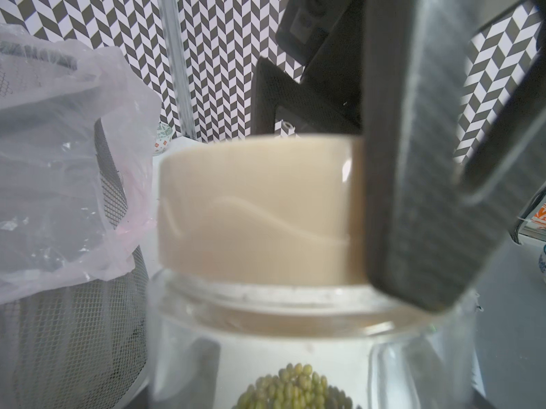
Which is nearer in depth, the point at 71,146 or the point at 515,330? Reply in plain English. The point at 71,146, by the look of it.
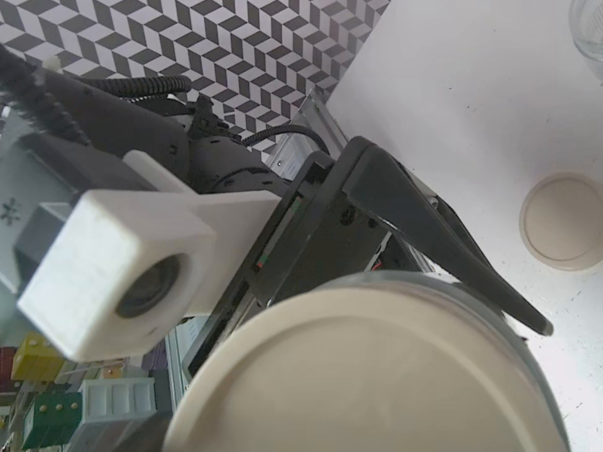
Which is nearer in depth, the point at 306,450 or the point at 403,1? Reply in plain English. The point at 306,450, by the look of it.
